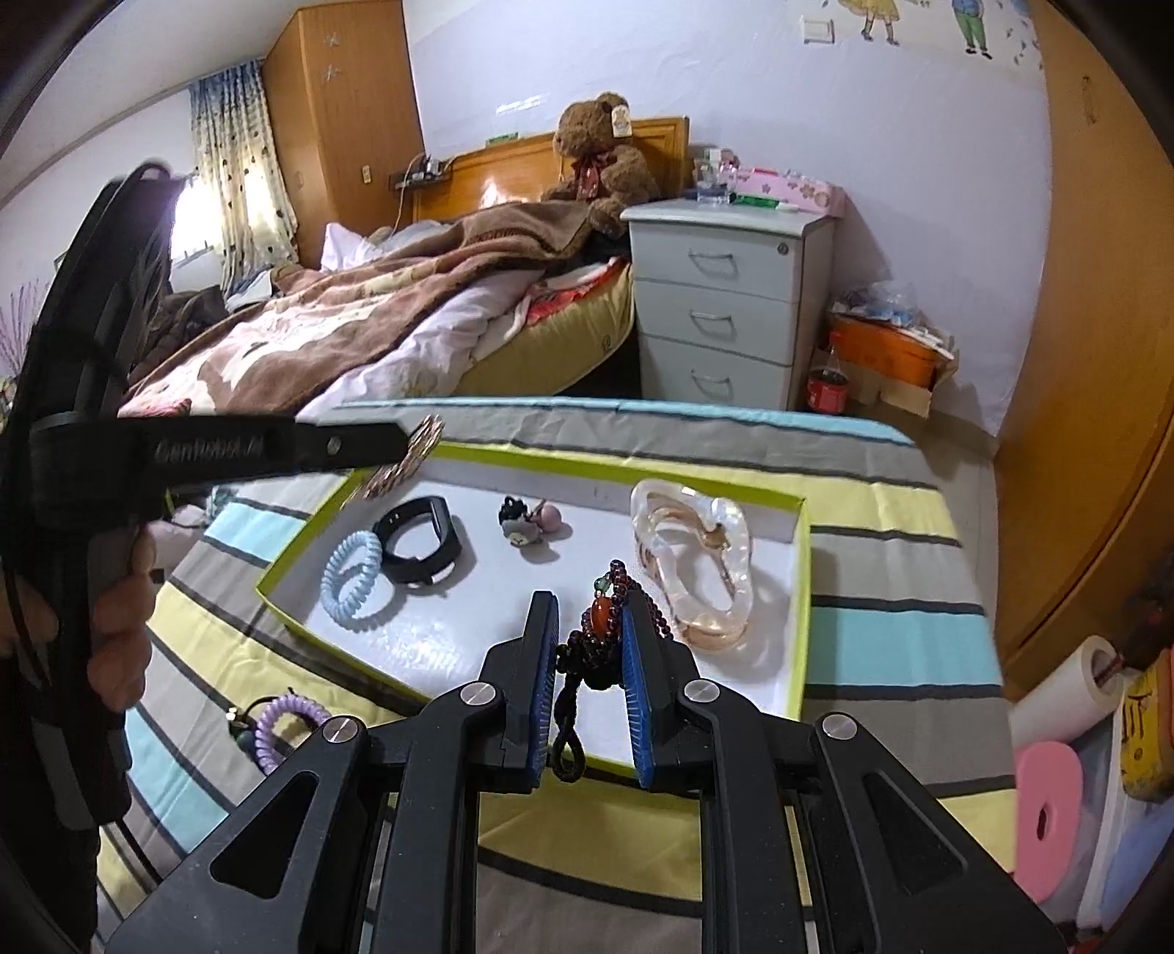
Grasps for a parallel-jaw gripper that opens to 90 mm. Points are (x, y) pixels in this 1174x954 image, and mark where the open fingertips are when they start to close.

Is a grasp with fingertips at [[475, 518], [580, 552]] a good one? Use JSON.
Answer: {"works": true}

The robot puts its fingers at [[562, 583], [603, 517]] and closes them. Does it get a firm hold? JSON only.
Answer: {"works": false, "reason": "misses"}

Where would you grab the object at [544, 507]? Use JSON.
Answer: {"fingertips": [[476, 522], [590, 536]]}

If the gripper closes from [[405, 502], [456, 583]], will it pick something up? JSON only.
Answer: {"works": true}

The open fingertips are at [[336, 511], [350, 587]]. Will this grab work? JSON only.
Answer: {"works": false, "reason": "blocked"}

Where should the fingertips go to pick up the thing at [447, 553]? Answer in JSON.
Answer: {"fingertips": [[425, 545], [467, 517]]}

